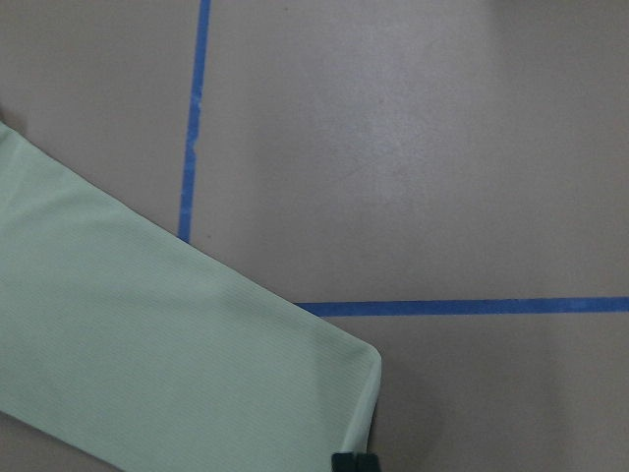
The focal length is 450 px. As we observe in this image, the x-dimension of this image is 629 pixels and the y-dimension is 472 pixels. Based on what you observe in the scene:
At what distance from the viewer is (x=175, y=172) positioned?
14.55 inches

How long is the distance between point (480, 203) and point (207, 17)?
289 millimetres

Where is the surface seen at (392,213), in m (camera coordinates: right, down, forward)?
(0.057, -0.015, 0.339)

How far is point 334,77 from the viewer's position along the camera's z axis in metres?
0.378

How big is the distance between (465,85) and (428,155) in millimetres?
69

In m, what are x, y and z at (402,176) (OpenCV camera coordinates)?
(0.066, -0.044, 0.346)

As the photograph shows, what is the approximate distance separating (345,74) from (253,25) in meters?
0.099

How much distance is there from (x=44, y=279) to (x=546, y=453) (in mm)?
378

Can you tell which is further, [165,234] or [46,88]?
[46,88]

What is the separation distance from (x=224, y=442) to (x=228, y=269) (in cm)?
11.9

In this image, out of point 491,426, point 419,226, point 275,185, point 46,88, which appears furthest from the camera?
point 46,88

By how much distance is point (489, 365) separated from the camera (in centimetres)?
30.2

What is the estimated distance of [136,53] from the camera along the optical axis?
16.09 inches

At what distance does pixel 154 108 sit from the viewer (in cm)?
39.0

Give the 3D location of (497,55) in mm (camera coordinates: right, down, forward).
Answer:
(146, -144, 365)

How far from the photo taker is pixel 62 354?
33.7cm

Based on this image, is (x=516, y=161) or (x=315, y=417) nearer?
(x=315, y=417)

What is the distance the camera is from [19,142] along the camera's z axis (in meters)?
0.397

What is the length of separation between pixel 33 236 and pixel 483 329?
1.158 ft

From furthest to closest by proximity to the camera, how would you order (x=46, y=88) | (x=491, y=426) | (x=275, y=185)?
1. (x=46, y=88)
2. (x=275, y=185)
3. (x=491, y=426)

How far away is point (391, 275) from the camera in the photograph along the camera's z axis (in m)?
0.326

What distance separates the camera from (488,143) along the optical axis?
345 millimetres

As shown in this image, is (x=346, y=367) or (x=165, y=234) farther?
(x=165, y=234)
